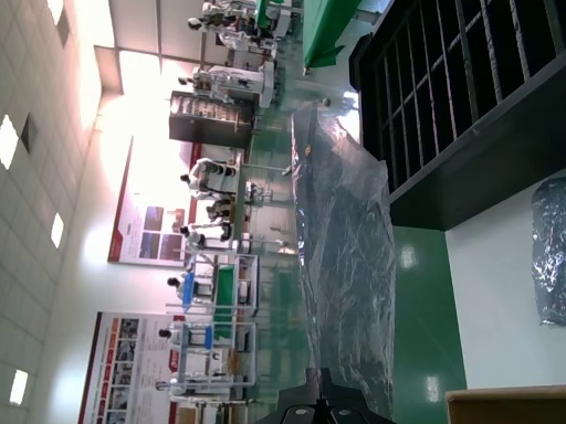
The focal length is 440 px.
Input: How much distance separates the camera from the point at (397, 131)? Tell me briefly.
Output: Somewhere near 0.67 m.
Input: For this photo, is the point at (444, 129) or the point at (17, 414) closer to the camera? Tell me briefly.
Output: Looks like the point at (444, 129).
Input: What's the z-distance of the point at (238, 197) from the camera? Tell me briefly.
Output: About 4.91 m.
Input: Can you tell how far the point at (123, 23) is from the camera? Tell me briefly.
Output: About 8.08 m.
